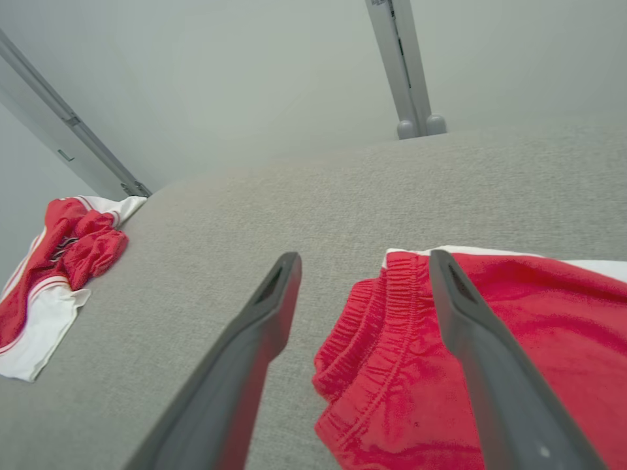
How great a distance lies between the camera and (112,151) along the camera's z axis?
1.175 meters

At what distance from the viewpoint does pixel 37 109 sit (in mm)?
1009

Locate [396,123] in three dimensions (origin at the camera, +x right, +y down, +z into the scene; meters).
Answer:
(0.190, -0.255, 0.718)

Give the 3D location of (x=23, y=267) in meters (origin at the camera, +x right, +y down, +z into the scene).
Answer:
(-0.408, 0.046, 0.486)

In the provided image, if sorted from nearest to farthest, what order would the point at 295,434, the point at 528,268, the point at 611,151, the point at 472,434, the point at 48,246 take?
the point at 472,434, the point at 528,268, the point at 295,434, the point at 611,151, the point at 48,246

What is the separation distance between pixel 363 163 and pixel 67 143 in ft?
3.527

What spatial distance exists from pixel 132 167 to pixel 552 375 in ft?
4.393

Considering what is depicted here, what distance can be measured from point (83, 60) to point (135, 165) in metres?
0.358

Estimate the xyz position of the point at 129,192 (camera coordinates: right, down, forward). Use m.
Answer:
(-0.653, -0.152, 1.223)

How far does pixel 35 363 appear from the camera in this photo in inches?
15.23

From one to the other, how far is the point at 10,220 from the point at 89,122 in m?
0.437

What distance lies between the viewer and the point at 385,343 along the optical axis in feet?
0.560

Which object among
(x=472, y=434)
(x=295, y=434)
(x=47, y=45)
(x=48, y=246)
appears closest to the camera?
(x=472, y=434)

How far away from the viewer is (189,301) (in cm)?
33.5

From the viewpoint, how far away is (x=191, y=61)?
0.799 metres

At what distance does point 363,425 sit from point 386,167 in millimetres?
272

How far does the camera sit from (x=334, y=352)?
0.185m

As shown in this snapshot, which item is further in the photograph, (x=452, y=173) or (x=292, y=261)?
(x=452, y=173)

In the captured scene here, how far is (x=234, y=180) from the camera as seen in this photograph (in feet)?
1.695

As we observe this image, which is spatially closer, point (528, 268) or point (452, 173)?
point (528, 268)

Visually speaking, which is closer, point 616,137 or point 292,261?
point 292,261

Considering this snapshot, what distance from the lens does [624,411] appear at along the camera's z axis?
102 mm

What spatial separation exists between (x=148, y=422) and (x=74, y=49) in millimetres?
1037
